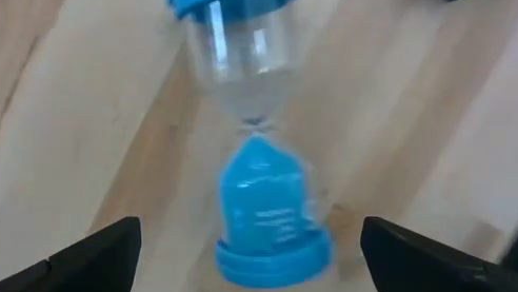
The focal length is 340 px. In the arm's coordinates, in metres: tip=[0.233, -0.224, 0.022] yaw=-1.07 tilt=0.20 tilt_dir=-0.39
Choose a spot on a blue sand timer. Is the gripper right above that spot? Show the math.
Blue sand timer: at (261, 178)
Spot straight below the gripper: (254, 230)
Gap right in the picture ≈ 0.001 m
Gap up in the picture ≈ 0.018 m
Picture right, in the arm's axes = (cos(yaw), sin(yaw)) = (cos(-1.07), sin(-1.07)) = (0.480, -0.877)
Picture up, in the arm's axes = (-sin(yaw), cos(yaw)) = (0.877, 0.480)
Move = gap right × picture right + gap up × picture up = 0.001 × (0.480, -0.877) + 0.018 × (0.877, 0.480) = (0.016, 0.008) m
Goal = tip + move = (0.233, -0.224) + (0.016, 0.008) = (0.249, -0.216) m
Length of the move = √(0.016² + 0.008²) = 0.018 m
Lined up (within 0.02 m)? 0.018 < 0.02, so yes
